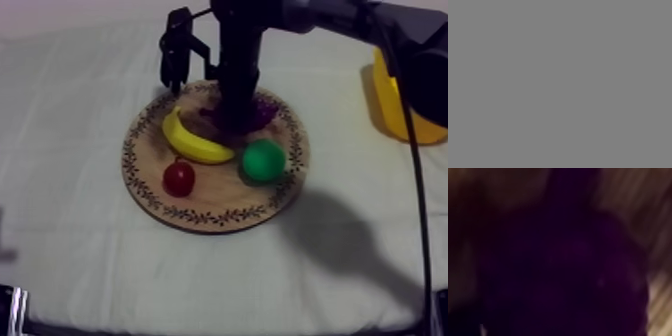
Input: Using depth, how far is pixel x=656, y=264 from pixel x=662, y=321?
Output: About 2.9 centimetres.
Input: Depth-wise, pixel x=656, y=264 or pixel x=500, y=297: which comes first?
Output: Pixel x=500, y=297.
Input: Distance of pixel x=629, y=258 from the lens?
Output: About 12.1 centimetres.
